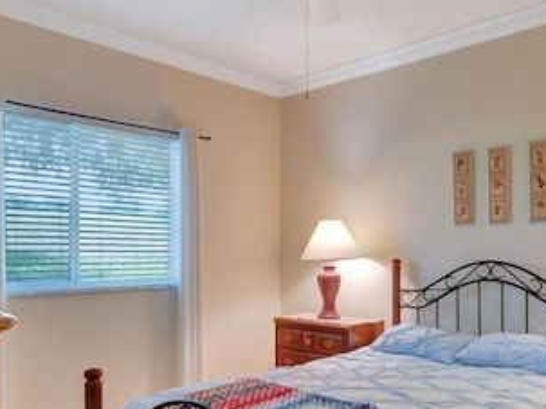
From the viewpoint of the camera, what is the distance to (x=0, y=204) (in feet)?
11.2

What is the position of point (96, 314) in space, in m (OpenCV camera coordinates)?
(-1.15, 0.75, 3.83)

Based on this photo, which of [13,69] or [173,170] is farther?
[173,170]

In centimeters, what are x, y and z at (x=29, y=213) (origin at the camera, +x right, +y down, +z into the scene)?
(-146, 7, 366)

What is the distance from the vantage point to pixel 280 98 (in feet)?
16.4

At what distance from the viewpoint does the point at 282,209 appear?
4.92m

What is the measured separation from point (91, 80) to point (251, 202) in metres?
1.50

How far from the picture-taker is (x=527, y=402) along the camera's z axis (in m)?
2.10

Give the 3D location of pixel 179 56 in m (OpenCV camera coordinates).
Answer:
(-0.65, -1.07, 4.32)

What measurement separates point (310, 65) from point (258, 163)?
92cm

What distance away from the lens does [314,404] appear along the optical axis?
2.02 m

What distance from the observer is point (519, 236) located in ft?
10.7

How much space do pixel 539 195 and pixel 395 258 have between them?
1.13 meters

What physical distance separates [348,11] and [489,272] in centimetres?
186

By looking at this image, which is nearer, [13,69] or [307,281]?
[13,69]

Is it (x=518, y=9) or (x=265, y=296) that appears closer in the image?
(x=518, y=9)

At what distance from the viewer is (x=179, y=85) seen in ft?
14.3

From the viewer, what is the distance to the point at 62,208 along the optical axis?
380 centimetres

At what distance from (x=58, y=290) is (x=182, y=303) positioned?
0.83m

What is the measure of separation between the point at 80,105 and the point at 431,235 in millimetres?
2488

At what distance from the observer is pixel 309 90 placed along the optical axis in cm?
476
